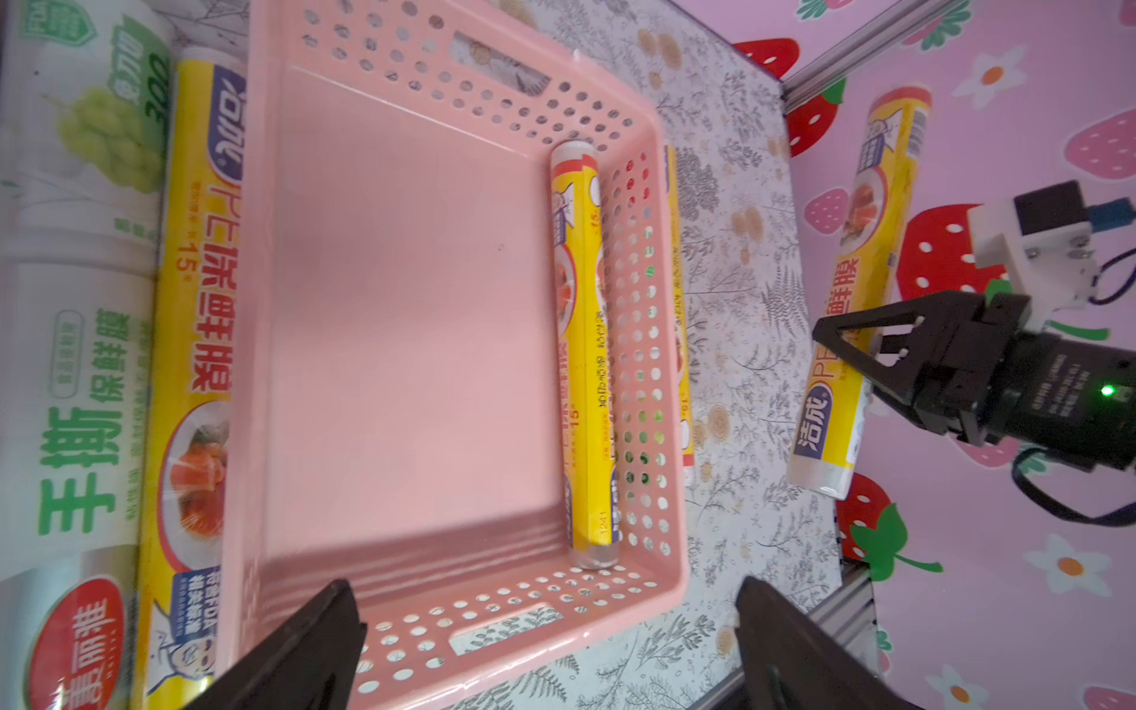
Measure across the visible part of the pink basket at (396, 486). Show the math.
Real size ≈ 25.3 cm
Opposite edges: (238, 345), (684, 365)
Apparent size = √((684 - 238)² + (365 - 345)²) = 446 px
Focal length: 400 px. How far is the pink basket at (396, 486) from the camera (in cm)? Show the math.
Distance = focal length × real size / apparent size = 400 × 25.3 / 446 = 22.7 cm
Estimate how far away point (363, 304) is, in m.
0.250
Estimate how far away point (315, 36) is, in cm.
22.3
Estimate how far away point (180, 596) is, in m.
0.166
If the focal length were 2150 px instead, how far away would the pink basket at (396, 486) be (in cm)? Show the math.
Distance = focal length × real size / apparent size = 2150 × 25.3 / 446 = 122.0 cm
